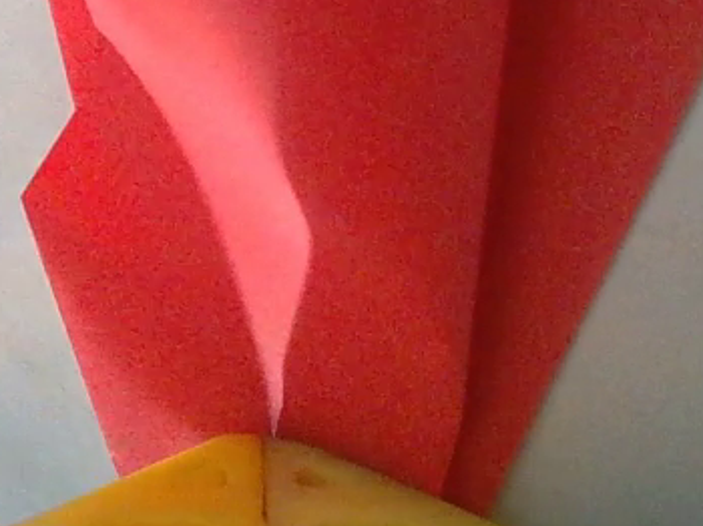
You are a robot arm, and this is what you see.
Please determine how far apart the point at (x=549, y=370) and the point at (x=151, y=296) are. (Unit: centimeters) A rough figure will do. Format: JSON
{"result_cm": 5}
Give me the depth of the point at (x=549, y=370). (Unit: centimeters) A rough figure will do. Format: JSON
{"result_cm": 7}
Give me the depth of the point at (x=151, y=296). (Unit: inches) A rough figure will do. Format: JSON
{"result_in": 4}
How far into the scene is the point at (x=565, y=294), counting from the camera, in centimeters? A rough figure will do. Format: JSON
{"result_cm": 7}
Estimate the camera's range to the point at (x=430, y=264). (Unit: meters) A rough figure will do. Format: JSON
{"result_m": 0.07}
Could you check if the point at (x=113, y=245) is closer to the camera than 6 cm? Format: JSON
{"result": false}
